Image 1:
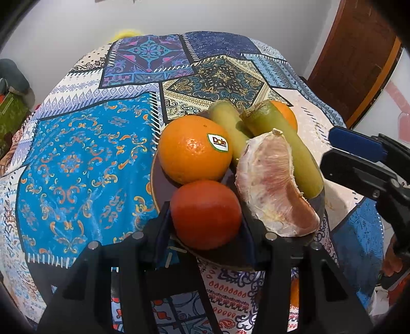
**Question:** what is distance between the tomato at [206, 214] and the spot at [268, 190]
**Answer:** Straight-line distance, the tomato at [206, 214] to the spot at [268, 190]: 5.2 centimetres.

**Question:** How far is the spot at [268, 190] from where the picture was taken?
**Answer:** The depth of the spot at [268, 190] is 11.0 centimetres.

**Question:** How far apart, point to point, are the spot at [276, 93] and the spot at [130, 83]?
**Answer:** Measured in 3D, the distance from the spot at [276, 93] to the spot at [130, 83] is 29.4 centimetres.

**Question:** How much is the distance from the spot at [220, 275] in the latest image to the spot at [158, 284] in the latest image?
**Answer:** The segment joining the spot at [220, 275] in the latest image and the spot at [158, 284] in the latest image has a length of 5.5 centimetres.

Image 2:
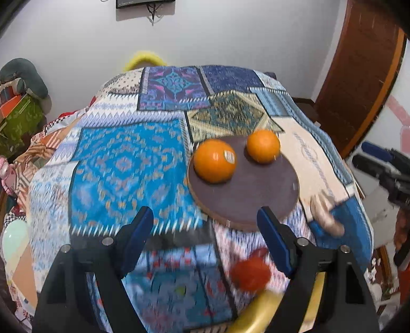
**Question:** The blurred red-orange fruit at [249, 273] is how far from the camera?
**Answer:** In camera coordinates, the blurred red-orange fruit at [249, 273] has a depth of 15.1 centimetres.

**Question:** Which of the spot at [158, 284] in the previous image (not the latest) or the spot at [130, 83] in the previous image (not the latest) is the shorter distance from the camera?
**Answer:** When the spot at [158, 284] in the previous image (not the latest) and the spot at [130, 83] in the previous image (not the latest) are compared by distance to the camera, the closer is the spot at [158, 284] in the previous image (not the latest).

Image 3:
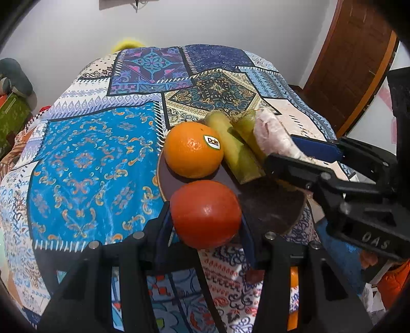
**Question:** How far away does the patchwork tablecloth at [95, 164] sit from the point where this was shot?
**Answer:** The patchwork tablecloth at [95, 164] lies at roughly 17.3 centimetres from the camera.

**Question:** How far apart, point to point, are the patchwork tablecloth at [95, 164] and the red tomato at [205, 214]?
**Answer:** As the crow flies, the patchwork tablecloth at [95, 164] to the red tomato at [205, 214] is 17.3 centimetres.

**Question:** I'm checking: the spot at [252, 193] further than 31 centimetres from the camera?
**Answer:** no

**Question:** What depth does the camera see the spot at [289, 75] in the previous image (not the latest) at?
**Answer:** From where the picture was taken, the spot at [289, 75] in the previous image (not the latest) is about 141.7 centimetres away.

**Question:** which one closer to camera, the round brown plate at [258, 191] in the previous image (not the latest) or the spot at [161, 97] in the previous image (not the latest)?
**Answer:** Comparing how far the round brown plate at [258, 191] in the previous image (not the latest) and the spot at [161, 97] in the previous image (not the latest) are from the camera, the nearer is the round brown plate at [258, 191] in the previous image (not the latest).

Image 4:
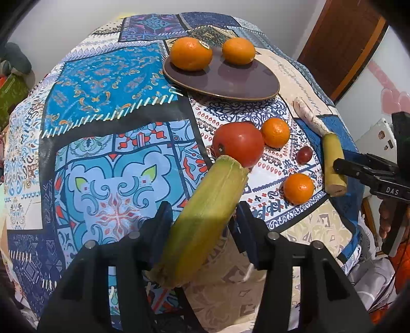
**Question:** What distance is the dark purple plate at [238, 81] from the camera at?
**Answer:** The dark purple plate at [238, 81] sits 22.7 centimetres from the camera.

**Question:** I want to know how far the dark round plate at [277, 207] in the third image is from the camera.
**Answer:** In camera coordinates, the dark round plate at [277, 207] in the third image has a depth of 17.3 centimetres.

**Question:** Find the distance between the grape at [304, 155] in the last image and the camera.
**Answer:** The camera sees the grape at [304, 155] in the last image at a depth of 16.6 centimetres.

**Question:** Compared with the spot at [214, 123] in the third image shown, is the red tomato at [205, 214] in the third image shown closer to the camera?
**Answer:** yes

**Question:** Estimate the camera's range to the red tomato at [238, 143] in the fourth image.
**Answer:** The distance between the lens and the red tomato at [238, 143] in the fourth image is 13.1 centimetres.

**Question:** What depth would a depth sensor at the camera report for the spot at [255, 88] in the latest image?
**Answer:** The scene depth at the spot at [255, 88] in the latest image is 22.2 centimetres.

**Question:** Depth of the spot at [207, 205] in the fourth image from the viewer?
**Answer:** The distance between the lens and the spot at [207, 205] in the fourth image is 10.2 centimetres.

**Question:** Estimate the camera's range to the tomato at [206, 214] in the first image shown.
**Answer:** Relative to the camera, the tomato at [206, 214] in the first image shown sits at a depth of 8.7 centimetres.

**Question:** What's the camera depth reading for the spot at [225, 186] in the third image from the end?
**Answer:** Judging by eye, the spot at [225, 186] in the third image from the end is 26.1 centimetres from the camera.

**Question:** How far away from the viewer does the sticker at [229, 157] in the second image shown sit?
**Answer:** The sticker at [229, 157] in the second image shown has a depth from the camera of 23.4 centimetres.

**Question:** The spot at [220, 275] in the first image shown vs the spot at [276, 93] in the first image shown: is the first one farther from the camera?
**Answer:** no

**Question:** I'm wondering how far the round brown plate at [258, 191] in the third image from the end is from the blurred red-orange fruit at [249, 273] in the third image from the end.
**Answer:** The round brown plate at [258, 191] in the third image from the end lies at a distance from the blurred red-orange fruit at [249, 273] in the third image from the end of about 14.0 centimetres.

